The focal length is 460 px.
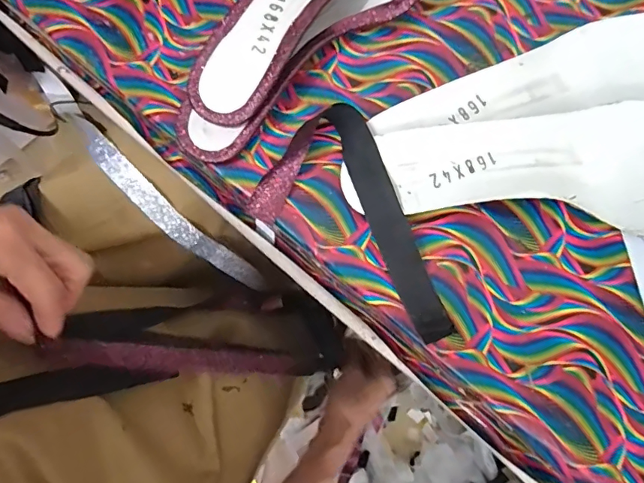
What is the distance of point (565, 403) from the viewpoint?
0.941ft

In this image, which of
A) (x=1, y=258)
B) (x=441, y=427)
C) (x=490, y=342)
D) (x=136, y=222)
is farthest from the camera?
(x=441, y=427)

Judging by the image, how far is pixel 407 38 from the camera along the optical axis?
1.100ft

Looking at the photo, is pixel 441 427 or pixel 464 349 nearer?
pixel 464 349

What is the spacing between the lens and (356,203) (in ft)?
0.982

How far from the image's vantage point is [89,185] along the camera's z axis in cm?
40.8

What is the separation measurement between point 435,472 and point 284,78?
0.823 metres

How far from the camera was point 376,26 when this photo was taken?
0.333 meters

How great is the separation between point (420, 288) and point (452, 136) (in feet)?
0.327

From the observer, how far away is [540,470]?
0.346 m

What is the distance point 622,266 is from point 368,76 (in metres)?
0.215

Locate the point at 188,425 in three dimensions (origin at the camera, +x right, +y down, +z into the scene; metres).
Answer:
(-0.120, 0.165, 0.423)

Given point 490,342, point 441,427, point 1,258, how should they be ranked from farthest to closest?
point 441,427 > point 490,342 > point 1,258

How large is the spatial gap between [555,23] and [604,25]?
0.141ft

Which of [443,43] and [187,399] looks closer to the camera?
[443,43]

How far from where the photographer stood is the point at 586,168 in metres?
0.290

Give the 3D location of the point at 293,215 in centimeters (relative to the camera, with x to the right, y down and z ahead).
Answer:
(-1.9, -1.7, 31.3)

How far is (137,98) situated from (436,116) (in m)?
0.209

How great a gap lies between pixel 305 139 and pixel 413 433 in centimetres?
79.8

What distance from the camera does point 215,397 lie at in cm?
44.8

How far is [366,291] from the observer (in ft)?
0.992

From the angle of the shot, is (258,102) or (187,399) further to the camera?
(187,399)

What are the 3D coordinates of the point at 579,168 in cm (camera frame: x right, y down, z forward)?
(16.4, -4.6, 29.0)
